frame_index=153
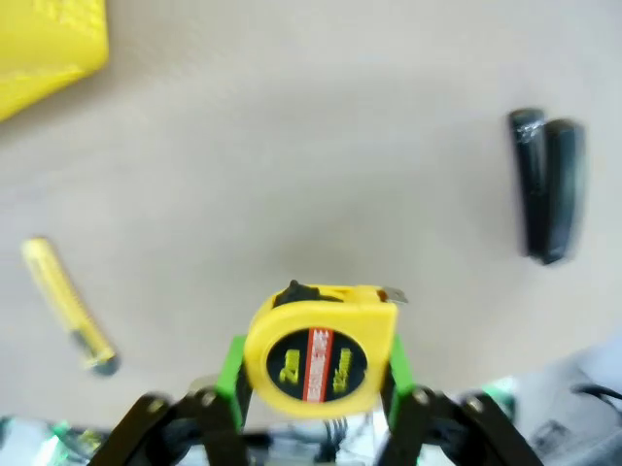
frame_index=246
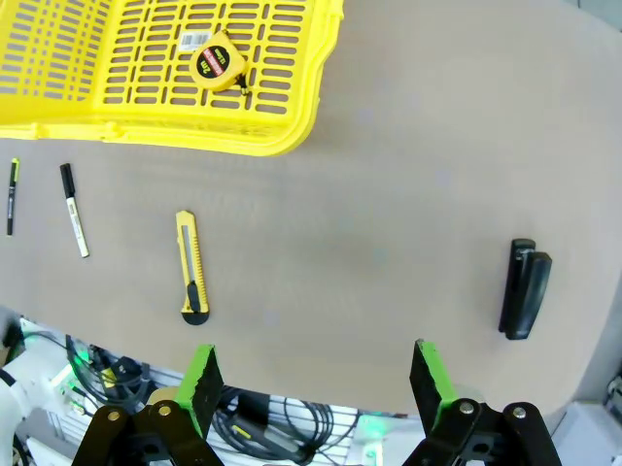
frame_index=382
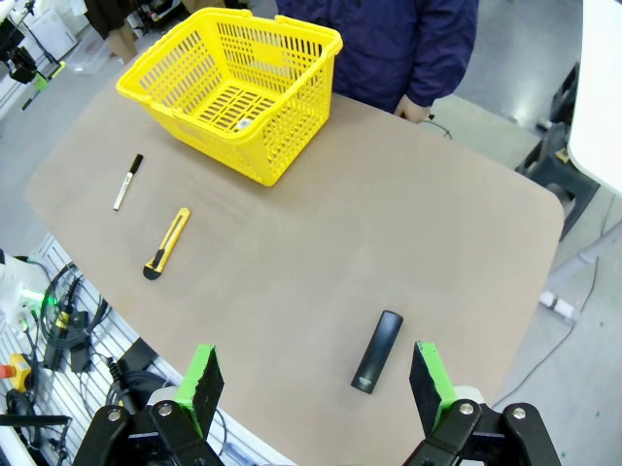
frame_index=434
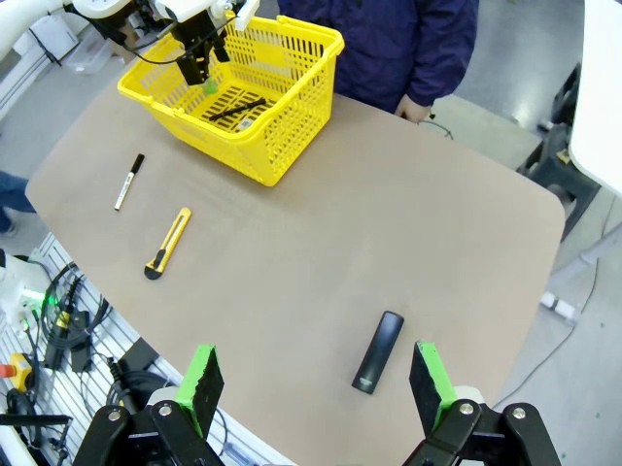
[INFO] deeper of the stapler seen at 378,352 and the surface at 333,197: The surface at 333,197.
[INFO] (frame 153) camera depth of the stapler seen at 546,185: 20.2 centimetres.
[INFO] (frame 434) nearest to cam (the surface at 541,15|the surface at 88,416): The surface at 88,416.
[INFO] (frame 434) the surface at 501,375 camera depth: 44.1 centimetres.
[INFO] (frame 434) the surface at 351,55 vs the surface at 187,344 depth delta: 19.0 centimetres.
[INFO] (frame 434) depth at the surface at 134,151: 71.8 centimetres.
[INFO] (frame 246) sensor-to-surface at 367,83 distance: 35.6 centimetres.
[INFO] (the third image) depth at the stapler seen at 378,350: 44.1 centimetres.
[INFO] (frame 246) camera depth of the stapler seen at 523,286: 34.7 centimetres.
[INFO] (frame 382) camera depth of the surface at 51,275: 79.6 centimetres.
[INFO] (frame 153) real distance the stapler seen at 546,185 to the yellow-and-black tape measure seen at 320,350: 19.5 centimetres.
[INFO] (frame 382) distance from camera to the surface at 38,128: 228.5 centimetres.
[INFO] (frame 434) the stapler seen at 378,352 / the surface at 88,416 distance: 69.6 centimetres.
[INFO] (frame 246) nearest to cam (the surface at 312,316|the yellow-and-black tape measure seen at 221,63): The yellow-and-black tape measure seen at 221,63.
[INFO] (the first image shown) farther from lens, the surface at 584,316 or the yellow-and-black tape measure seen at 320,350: The surface at 584,316.
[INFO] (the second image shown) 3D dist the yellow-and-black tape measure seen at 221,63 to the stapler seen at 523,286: 41.3 centimetres.
